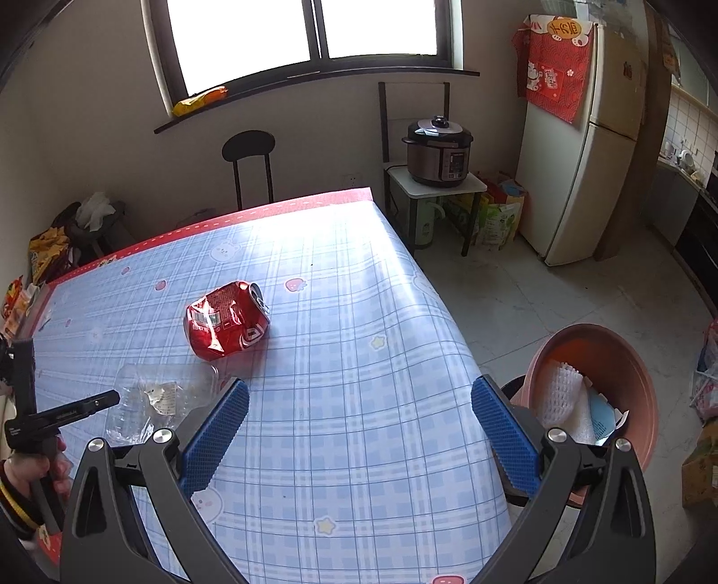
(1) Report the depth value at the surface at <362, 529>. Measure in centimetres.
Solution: 17.2
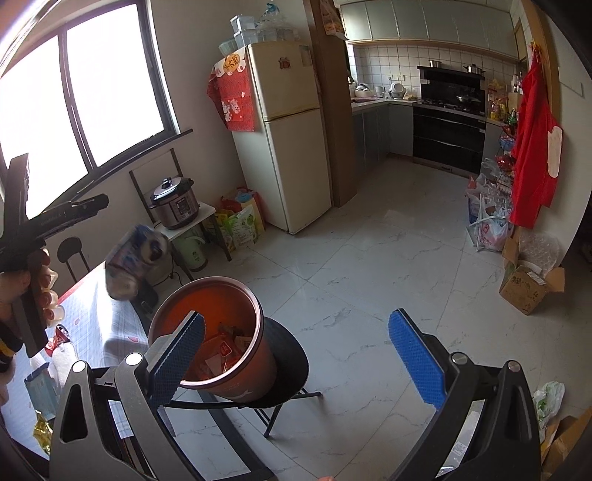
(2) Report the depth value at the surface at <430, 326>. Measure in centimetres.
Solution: 97.0
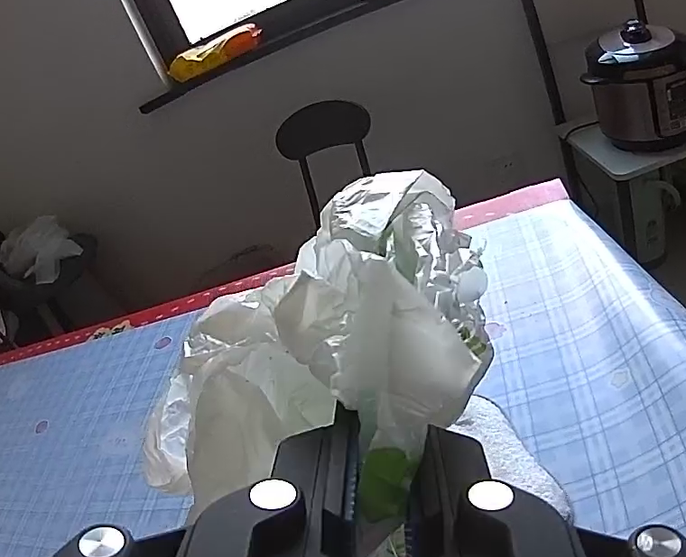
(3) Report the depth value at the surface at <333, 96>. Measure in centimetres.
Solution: 140.3
